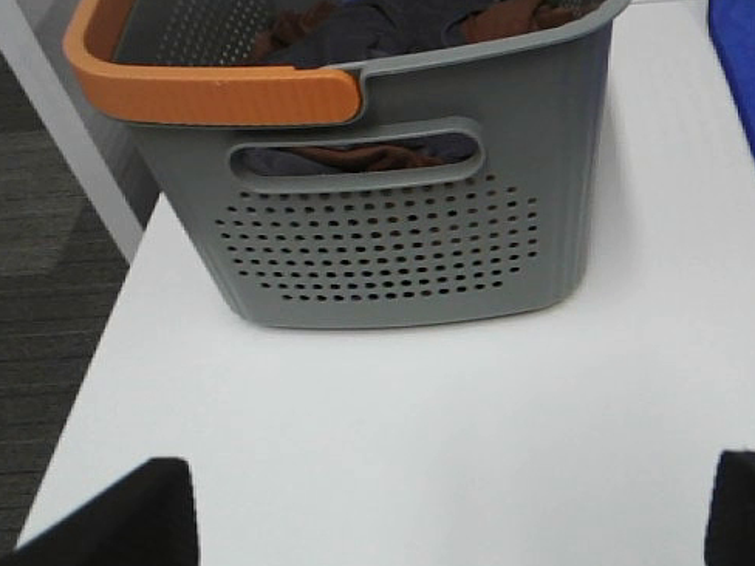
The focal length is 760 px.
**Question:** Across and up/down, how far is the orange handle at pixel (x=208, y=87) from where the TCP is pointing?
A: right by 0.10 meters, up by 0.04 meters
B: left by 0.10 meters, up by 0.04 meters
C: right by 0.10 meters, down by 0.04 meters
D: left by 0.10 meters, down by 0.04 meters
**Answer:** B

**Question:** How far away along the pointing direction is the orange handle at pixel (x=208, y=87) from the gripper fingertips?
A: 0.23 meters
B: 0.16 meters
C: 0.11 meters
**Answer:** A

